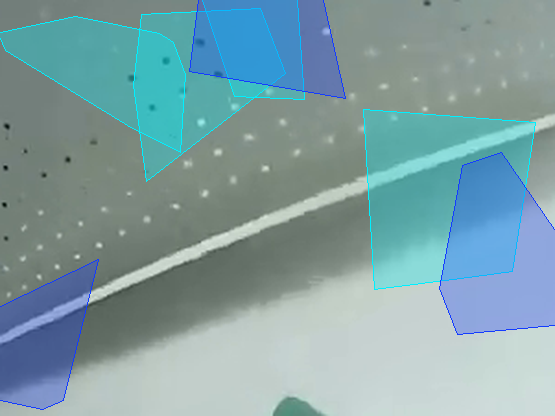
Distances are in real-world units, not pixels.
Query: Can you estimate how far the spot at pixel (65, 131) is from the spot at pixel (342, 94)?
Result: The spot at pixel (342, 94) and the spot at pixel (65, 131) are 0.198 metres apart.
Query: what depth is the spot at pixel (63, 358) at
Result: Judging by eye, the spot at pixel (63, 358) is 0.280 metres from the camera.
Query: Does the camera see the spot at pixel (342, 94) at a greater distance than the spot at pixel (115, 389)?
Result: yep
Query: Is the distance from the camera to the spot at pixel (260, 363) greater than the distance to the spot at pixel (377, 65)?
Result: nope
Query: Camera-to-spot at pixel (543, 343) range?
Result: The spot at pixel (543, 343) appears at a camera distance of 0.148 metres.
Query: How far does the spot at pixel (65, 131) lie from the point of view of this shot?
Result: From the viewpoint of this photo, the spot at pixel (65, 131) is 0.252 metres away.
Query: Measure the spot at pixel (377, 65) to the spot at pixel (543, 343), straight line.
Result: Measured point to point, the spot at pixel (377, 65) and the spot at pixel (543, 343) are 0.200 metres apart.
